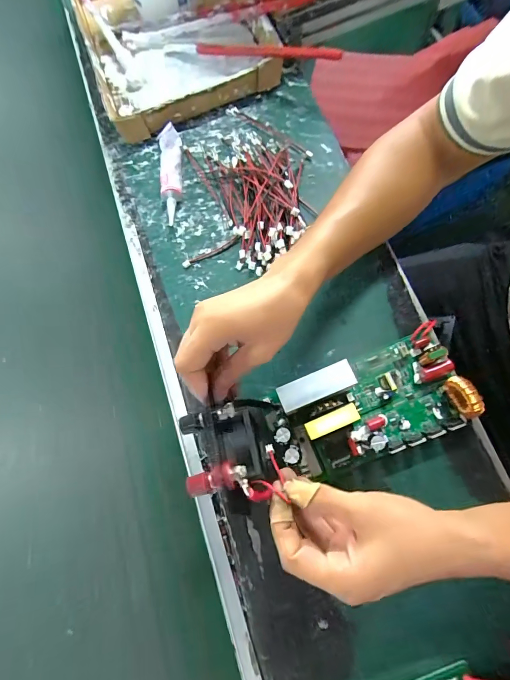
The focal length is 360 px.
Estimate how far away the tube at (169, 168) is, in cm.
44.2
